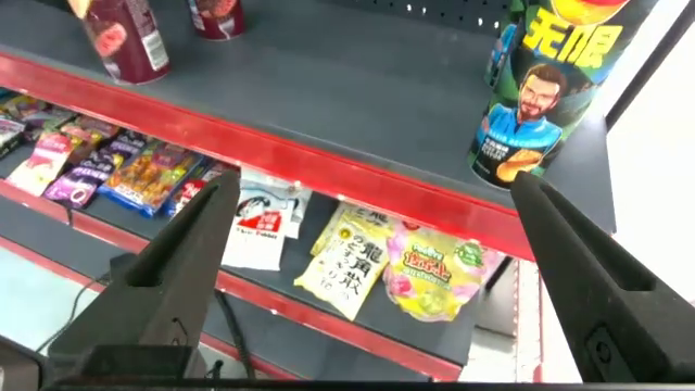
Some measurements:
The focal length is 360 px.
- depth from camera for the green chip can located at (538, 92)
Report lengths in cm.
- 22.6 centimetres
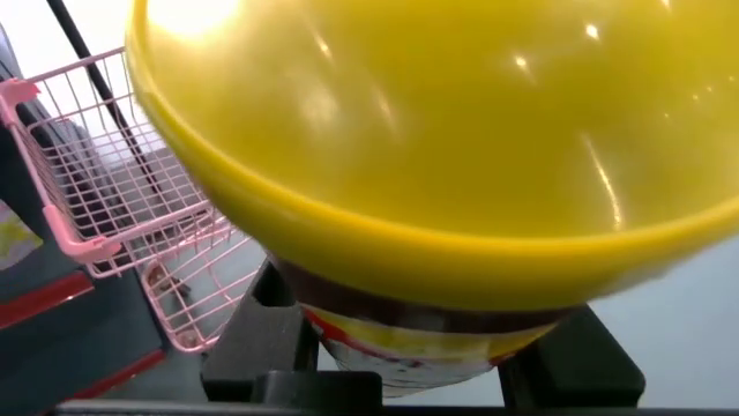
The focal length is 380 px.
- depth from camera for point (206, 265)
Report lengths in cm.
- 115.6 centimetres
